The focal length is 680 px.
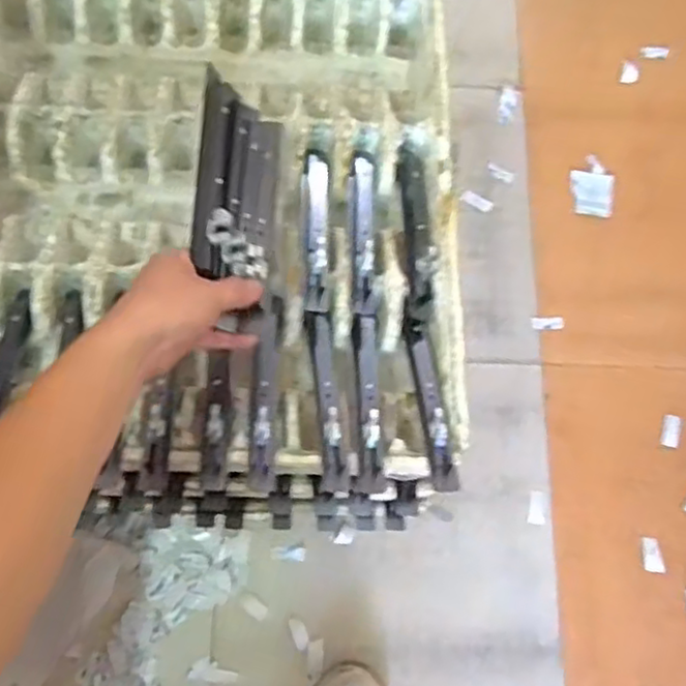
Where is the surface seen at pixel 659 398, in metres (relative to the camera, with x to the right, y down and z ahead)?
(0.476, 0.086, 1.076)

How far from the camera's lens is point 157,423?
0.56 meters

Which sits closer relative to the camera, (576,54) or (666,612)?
(666,612)

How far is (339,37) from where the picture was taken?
76.2cm

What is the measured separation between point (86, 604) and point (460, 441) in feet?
1.94

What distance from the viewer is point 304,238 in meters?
0.66

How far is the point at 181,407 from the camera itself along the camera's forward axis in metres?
0.61

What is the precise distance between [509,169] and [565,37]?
30.6 centimetres

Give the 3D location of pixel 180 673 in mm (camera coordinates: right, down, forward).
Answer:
(-218, 444, 884)

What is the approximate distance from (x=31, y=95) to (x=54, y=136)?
0.07 m

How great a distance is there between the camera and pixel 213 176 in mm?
555

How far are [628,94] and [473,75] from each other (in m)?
0.26

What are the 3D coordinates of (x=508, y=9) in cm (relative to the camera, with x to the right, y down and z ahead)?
(27.7, -56.3, 121.7)

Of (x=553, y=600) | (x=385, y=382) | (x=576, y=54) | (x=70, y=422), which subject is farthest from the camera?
(x=576, y=54)

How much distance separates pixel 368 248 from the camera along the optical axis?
0.65 m

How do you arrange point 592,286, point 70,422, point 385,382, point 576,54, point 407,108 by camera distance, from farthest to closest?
1. point 576,54
2. point 592,286
3. point 407,108
4. point 385,382
5. point 70,422

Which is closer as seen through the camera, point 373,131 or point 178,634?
point 373,131

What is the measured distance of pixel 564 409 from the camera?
1.06 meters

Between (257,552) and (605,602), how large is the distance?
49.4 centimetres

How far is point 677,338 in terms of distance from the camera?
3.614 ft

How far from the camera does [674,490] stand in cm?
104.2

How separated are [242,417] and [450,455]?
0.19 metres

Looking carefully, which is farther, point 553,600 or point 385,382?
point 553,600
